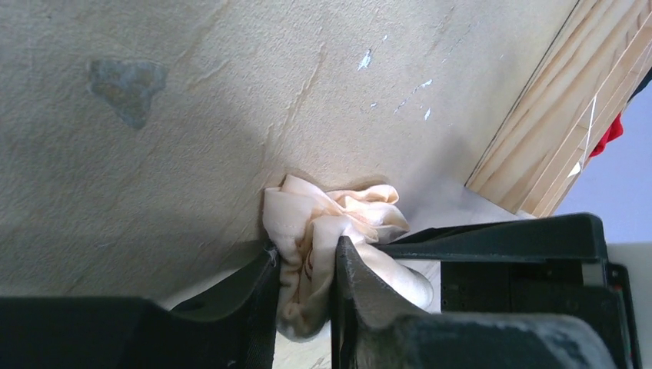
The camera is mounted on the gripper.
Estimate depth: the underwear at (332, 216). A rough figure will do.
0.15 metres

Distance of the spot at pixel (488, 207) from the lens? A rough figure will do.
0.43 metres

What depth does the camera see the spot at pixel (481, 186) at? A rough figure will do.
0.30 metres

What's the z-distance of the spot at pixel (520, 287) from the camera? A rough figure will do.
0.18 metres

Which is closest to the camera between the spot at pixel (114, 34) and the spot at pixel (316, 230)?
the spot at pixel (114, 34)

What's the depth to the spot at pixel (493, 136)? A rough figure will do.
0.29 metres

